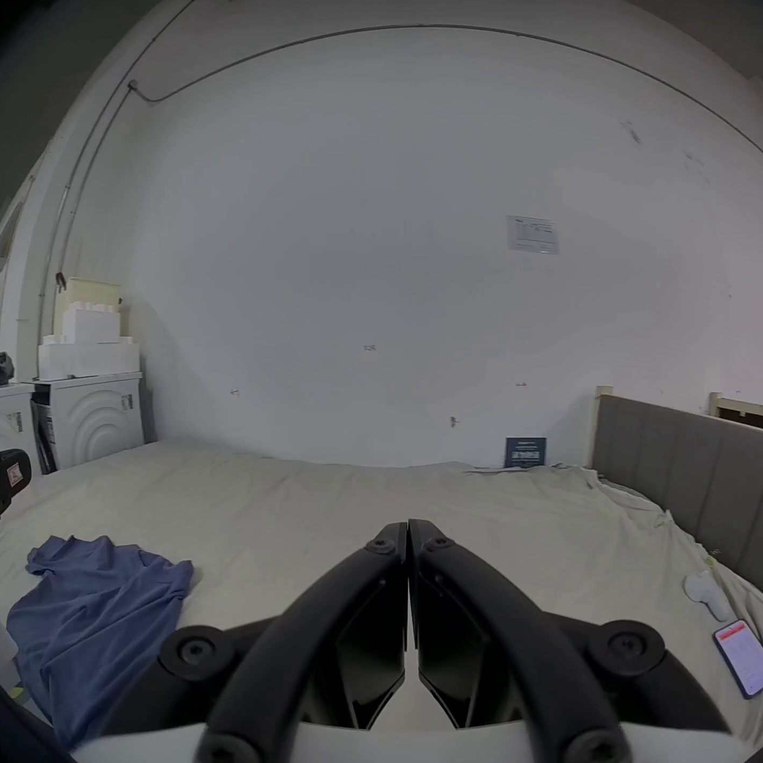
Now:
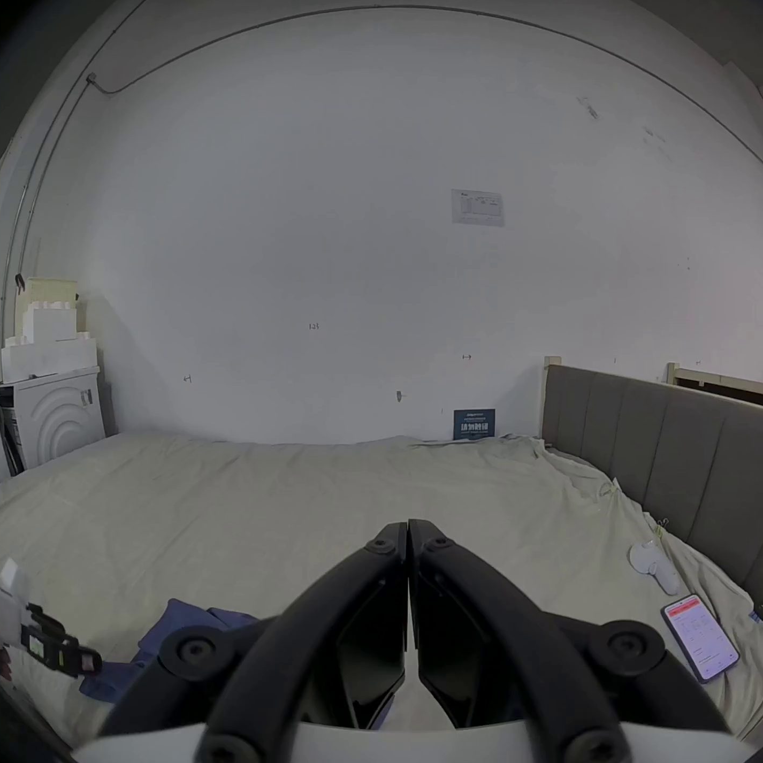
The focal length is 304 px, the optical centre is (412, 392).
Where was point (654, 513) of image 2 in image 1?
[706, 545]
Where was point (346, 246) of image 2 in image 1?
[404, 269]
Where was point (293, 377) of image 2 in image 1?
[346, 398]
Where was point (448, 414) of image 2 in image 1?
[500, 441]
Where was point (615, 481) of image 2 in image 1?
[667, 513]
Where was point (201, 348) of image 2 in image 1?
[251, 363]
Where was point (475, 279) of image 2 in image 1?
[531, 307]
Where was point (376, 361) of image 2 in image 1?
[432, 386]
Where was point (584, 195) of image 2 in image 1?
[632, 223]
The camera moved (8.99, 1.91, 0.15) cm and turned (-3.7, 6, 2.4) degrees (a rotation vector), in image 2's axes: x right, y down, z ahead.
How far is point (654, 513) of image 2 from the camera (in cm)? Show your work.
Match in image 1: (706, 545)
Lens distortion: too large to triangulate
Depth by eye ≈ 48.3 cm
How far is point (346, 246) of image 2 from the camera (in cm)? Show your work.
Match in image 1: (404, 269)
Lens distortion: too large to triangulate
Depth by eye ≈ 110.2 cm
